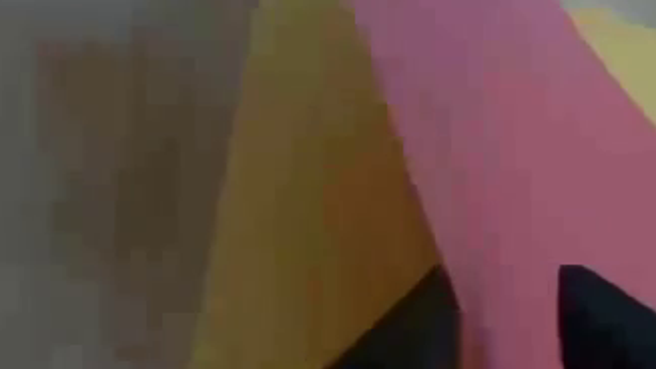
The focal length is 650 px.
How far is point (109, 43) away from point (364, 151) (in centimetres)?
9.7

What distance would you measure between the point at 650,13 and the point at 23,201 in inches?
12.26

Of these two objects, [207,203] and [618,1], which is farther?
[618,1]

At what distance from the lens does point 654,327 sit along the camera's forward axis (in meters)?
0.075

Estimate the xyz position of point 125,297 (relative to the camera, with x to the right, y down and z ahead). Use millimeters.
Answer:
(-60, 34, 211)

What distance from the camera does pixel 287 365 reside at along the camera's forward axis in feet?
0.703

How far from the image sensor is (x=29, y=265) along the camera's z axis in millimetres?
208

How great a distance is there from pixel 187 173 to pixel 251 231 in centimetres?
2.9

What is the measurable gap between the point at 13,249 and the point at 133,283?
3.4cm

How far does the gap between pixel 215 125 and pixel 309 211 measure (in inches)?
1.78

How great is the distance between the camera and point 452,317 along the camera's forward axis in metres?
0.084

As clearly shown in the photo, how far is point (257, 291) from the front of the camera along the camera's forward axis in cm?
22.2

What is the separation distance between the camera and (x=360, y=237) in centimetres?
23.8

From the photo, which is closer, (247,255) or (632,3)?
(247,255)

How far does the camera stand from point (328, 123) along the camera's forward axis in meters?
0.255

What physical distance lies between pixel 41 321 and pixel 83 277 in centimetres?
1.6

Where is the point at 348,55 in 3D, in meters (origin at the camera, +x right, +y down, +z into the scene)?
(0.009, -0.053, 0.271)

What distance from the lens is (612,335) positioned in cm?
7.4

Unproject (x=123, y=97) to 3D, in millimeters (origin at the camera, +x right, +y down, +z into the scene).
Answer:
(-68, -30, 238)

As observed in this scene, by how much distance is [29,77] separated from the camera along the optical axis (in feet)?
0.760
